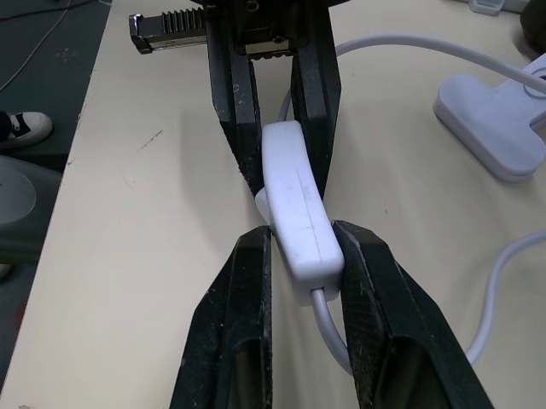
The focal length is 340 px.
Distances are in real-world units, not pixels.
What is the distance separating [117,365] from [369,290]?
13.6 cm

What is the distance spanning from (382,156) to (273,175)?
128 millimetres

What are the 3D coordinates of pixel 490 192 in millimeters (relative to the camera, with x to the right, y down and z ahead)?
(133, -7, 200)

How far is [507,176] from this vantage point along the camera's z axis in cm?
19.4

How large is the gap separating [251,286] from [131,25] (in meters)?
0.12

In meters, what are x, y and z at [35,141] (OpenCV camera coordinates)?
(-0.728, -0.197, 1.039)

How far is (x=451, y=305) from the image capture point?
16.6cm

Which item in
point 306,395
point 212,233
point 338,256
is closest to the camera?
point 338,256

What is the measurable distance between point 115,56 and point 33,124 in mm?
1006

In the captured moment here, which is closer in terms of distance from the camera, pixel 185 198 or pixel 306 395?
pixel 306 395

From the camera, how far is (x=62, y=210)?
0.19 metres

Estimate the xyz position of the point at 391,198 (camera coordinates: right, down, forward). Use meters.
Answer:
(0.071, -0.003, 0.195)

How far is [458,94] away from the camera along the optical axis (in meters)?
0.21

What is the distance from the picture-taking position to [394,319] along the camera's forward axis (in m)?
0.06

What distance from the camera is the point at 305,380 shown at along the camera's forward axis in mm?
153

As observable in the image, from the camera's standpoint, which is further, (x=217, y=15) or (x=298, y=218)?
(x=217, y=15)

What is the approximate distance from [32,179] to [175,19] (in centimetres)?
27.0

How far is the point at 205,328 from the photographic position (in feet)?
0.21

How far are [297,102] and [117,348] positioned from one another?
0.449 feet

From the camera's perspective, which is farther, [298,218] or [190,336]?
[298,218]

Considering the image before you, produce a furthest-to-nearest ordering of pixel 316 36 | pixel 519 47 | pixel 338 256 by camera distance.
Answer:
pixel 519 47, pixel 316 36, pixel 338 256

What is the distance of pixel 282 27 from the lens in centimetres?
12.0

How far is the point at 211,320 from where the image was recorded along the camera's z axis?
6.6 centimetres
